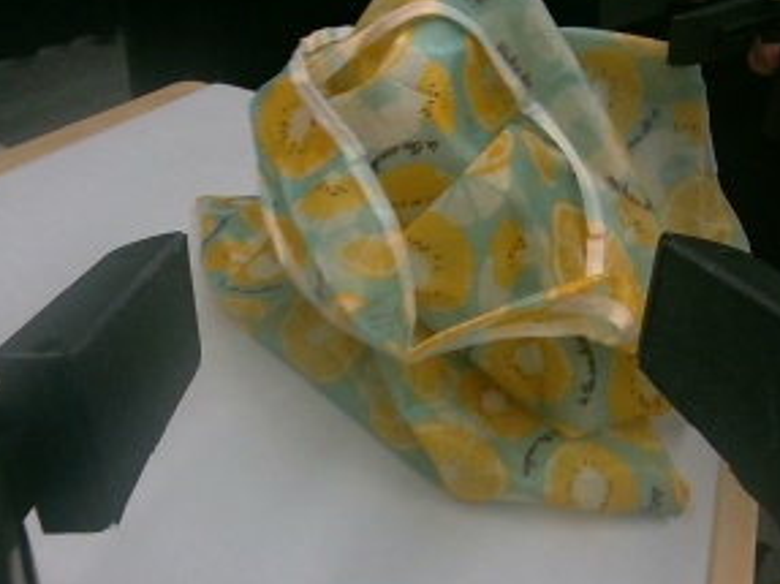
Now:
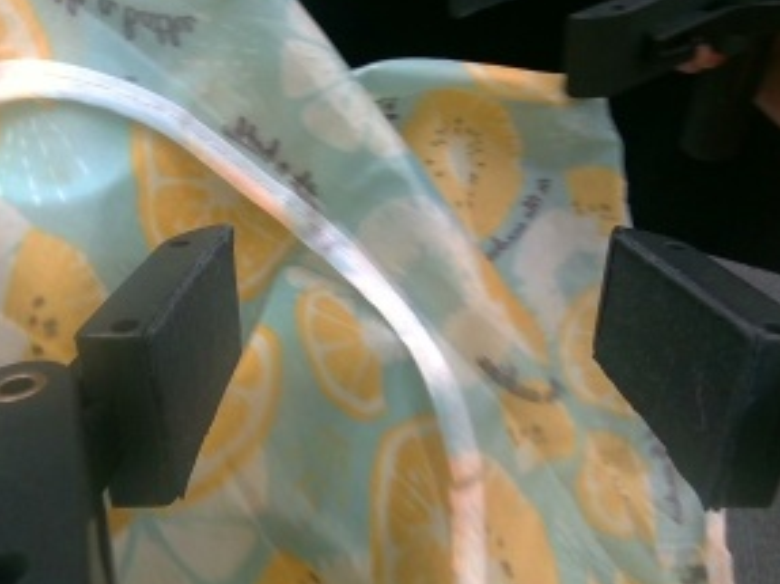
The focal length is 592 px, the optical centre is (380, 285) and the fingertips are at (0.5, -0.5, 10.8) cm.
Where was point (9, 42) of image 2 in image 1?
out of view
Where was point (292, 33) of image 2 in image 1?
[532, 4]
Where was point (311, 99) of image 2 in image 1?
[536, 34]
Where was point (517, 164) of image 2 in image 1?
[639, 100]
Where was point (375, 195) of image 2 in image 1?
[562, 84]
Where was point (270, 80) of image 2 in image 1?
[518, 25]
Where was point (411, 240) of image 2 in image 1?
[578, 109]
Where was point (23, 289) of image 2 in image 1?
[426, 81]
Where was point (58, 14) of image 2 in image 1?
out of view
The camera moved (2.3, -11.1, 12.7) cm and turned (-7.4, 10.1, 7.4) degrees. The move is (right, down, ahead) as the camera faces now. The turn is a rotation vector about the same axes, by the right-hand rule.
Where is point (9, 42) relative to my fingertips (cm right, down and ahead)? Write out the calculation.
Same point in image 1: out of view, so can't triangulate
Depth ≈ 10.7 cm
Right of the camera = (x − centre x) × depth ÷ focal length = (9 − 380) × 10.7 ÷ 592 = -6.7 cm
Down from the camera = (y − centre y) × depth ÷ focal length = (42 − 285) × 10.7 ÷ 592 = -4.4 cm
From the fingertips = (right, down, depth) − fingertips = (-6.7, -4.4, 10.7) − (0.5, -0.5, 10.8) = (-7.2, -3.9, -0.1) cm
Between the fingers? no
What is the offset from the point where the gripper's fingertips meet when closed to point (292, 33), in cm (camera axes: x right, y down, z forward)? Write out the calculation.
Same point in image 1: (532, 4)
Lens distortion: small
Corrected for the turn = (532, 4) rotated by (7.4, -10.1, -7.4) degrees = (388, -100)
Parallax in y = -100 − 33 = -133 px
Pixels from centre = -100 − 285 = -385 px
Depth = (focal length × move down − pixels from centre × move ahead) ÷ parallax = (592 × (-11.1) − (-385) × 12.7) ÷ (-133) = (-6571.2 − (-4889.5)) ÷ (-133) = -1681.7 ÷ (-133) = 12.6 cm
Right of the camera = (x − centre x) × depth ÷ focal length = (292 − 380) × 12.6 ÷ 592 = -1.9 cm
Down from the camera = (y − centre y) × depth ÷ focal length = (33 − 285) × 12.6 ÷ 592 = -5.4 cm
From the fingertips = (right, down, depth) − fingertips = (-1.9, -5.4, 12.6) − (0.5, -0.5, 10.8) = (-2.4, -4.9, 1.8) cm
Between the fingers? no
